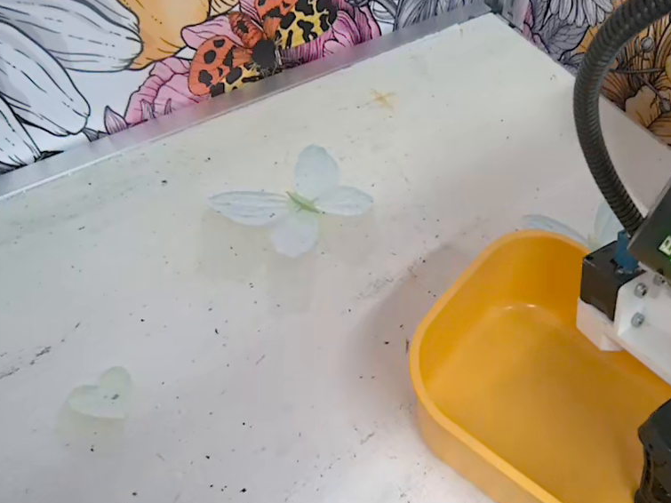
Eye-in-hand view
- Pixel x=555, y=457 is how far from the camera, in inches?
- Its depth is about 13.9 inches.
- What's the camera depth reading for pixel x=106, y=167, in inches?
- That's 20.4 inches.
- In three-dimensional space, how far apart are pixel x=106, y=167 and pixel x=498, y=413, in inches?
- 13.4 inches
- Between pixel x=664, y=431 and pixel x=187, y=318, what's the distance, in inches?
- Roughly 12.1 inches.
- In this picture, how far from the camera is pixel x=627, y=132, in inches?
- Estimated at 22.3 inches.
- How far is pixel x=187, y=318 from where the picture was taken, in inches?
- 16.9 inches or so.
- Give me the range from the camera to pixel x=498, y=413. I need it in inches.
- It's about 14.7 inches away.
